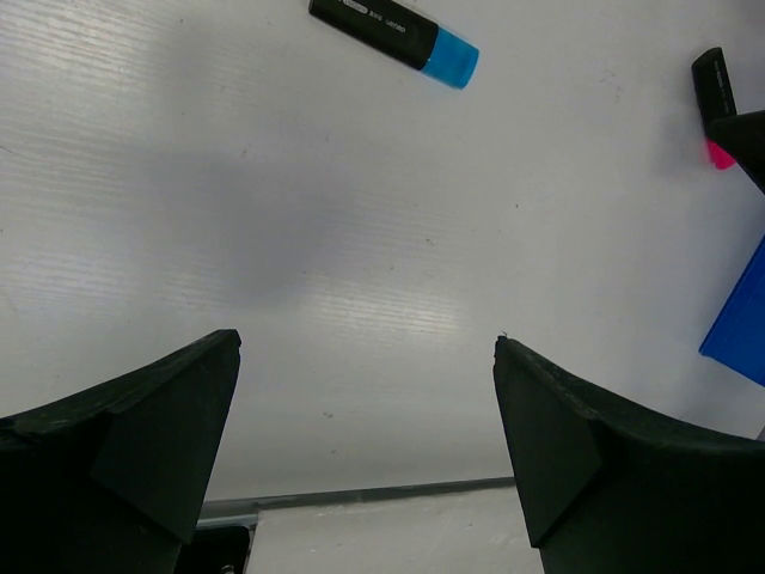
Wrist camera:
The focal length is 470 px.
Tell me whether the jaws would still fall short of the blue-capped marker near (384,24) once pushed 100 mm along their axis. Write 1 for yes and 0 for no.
1
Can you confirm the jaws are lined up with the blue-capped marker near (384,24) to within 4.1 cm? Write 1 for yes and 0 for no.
1
